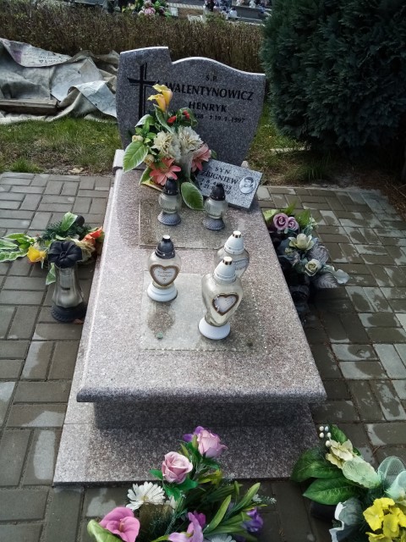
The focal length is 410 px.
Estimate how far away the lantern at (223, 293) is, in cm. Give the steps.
Edges: (225, 256), (219, 340)
True span ≈ 29.3 cm
Span in pixels = sqrt((225 - 219)^2 + (340 - 256)^2) = 84 px
Depth = focal length * true span / span in pixels = 410 * 29.3 / 84 = 143.0 cm
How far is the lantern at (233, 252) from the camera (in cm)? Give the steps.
Edges: (236, 230), (216, 264)
True span ≈ 15.4 cm
Span in pixels = sqrt((236 - 216)^2 + (264 - 230)^2) = 39 px
Depth = focal length * true span / span in pixels = 410 * 15.4 / 39 = 161.9 cm
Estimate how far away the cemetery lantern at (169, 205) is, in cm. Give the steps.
Edges: (170, 178), (168, 226)
True span ≈ 23.2 cm
Span in pixels = sqrt((170 - 168)^2 + (226 - 178)^2) = 48 px
Depth = focal length * true span / span in pixels = 410 * 23.2 / 48 = 198.2 cm
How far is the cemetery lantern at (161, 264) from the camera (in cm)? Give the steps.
Edges: (165, 234), (163, 303)
True span ≈ 26.2 cm
Span in pixels = sqrt((165 - 163)^2 + (303 - 234)^2) = 69 px
Depth = focal length * true span / span in pixels = 410 * 26.2 / 69 = 155.7 cm
